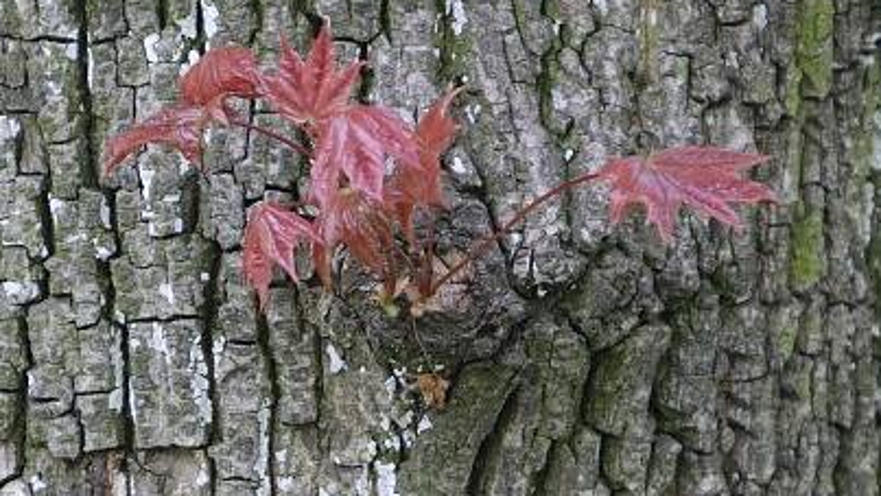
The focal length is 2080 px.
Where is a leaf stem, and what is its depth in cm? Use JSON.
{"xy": [512, 226], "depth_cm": 68.0}
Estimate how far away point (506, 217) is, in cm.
68.9
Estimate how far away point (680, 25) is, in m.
0.714
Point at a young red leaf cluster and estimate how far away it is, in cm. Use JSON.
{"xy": [394, 169], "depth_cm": 65.2}
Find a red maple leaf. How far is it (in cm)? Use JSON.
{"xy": [685, 184], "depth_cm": 65.7}
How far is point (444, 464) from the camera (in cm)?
71.2
